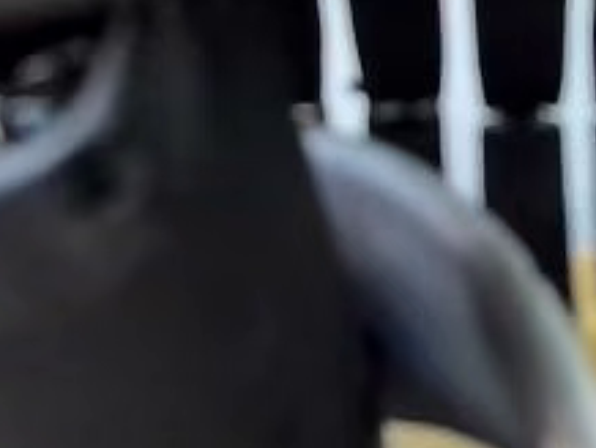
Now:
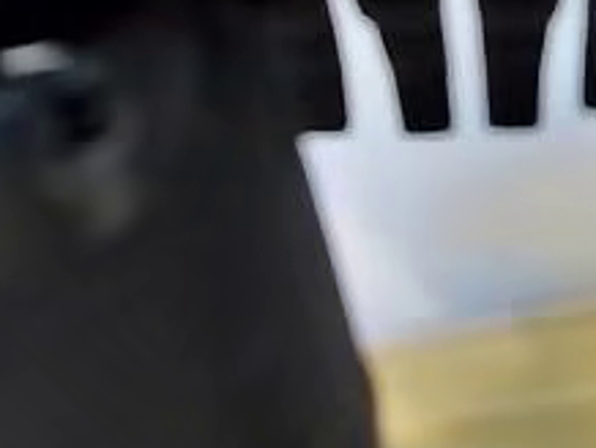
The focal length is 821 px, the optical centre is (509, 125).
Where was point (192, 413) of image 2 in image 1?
on the gripper
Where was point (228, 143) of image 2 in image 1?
on the gripper
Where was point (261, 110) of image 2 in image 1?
on the gripper
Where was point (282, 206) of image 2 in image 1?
on the gripper
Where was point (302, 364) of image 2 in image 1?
on the gripper
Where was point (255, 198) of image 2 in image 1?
on the gripper
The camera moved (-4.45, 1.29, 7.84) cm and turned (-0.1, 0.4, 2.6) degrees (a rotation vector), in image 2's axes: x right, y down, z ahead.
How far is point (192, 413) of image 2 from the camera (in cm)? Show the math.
Match in image 1: it moves with the camera, so can't triangulate
Depth by eye ≈ 6.5 cm
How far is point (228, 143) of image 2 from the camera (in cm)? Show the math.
Match in image 1: it moves with the camera, so can't triangulate
Depth by eye ≈ 6.5 cm
